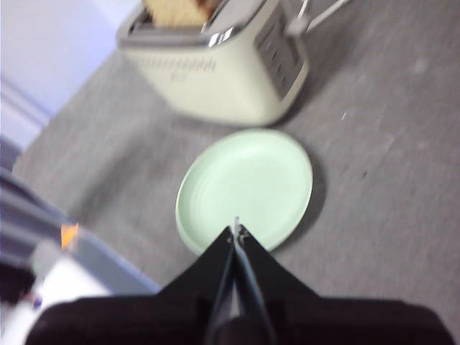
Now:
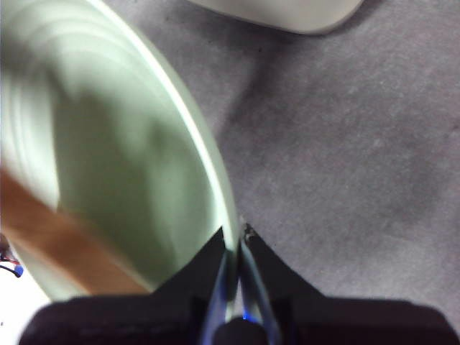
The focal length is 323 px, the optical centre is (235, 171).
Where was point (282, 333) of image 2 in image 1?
on the gripper
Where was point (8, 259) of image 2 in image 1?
[26, 298]
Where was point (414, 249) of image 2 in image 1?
[327, 239]
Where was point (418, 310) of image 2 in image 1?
on the gripper
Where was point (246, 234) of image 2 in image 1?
on the gripper
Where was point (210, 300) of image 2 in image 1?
on the gripper
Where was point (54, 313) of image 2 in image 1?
on the gripper
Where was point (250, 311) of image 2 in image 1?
on the gripper
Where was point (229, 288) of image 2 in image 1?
on the gripper
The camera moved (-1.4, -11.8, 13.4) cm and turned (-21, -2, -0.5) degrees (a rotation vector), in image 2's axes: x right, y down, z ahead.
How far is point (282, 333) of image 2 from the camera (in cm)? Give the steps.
Match in image 1: it moves with the camera, so can't triangulate
Depth by eye ~ 6.7 cm
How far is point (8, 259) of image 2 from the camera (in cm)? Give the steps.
Match in image 1: (26, 298)
Lens distortion: small
Corrected for the turn = (26, 298) rotated by (21, 2, 0.5) degrees = (55, 171)
Shift in y = 171 - 259 = -88 px
Pixels from centre = 171 - 171 = 0 px
Depth = (focal length * move down - pixels from centre * move ahead) / shift = (323 * (-11.8) - 0 * 13.4) / (-88) = (-3811.4 - 0) / (-88) = -3811.4 / (-88) = 43.3 cm
